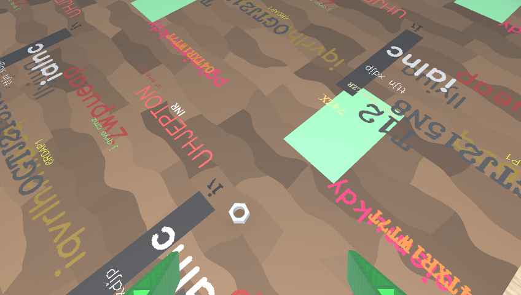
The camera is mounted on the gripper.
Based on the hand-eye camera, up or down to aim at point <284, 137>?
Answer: up
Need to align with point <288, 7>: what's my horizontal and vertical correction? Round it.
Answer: 4 cm right and 22 cm up
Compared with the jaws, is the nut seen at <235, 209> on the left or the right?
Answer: left
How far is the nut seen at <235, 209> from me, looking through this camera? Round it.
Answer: ~24 cm
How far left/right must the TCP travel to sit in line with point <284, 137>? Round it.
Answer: 2 cm right
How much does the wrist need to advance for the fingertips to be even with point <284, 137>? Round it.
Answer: ~16 cm
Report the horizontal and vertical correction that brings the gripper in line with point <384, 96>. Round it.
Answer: 14 cm right and 9 cm up
